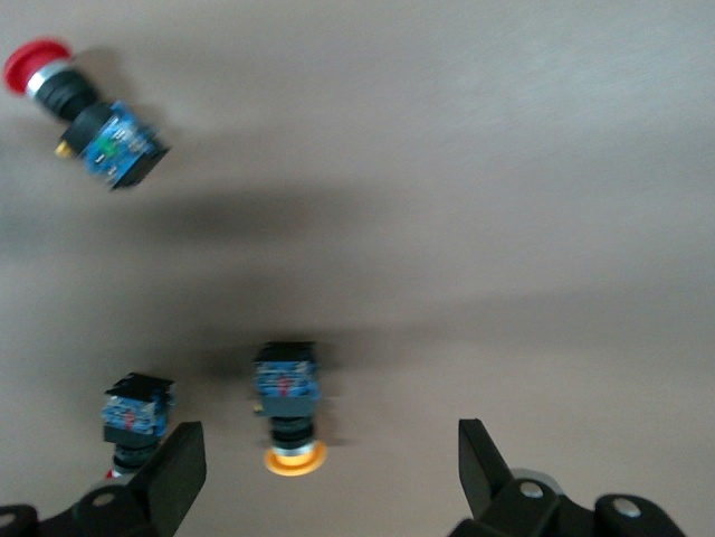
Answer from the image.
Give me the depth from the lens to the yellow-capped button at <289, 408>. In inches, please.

10.5 inches

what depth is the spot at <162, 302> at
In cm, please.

28.6 centimeters

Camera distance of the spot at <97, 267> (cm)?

28.4 centimeters

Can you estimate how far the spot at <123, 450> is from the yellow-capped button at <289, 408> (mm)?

123 millimeters

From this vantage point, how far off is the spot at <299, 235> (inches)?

10.5 inches

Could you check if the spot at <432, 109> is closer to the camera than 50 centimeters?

Yes

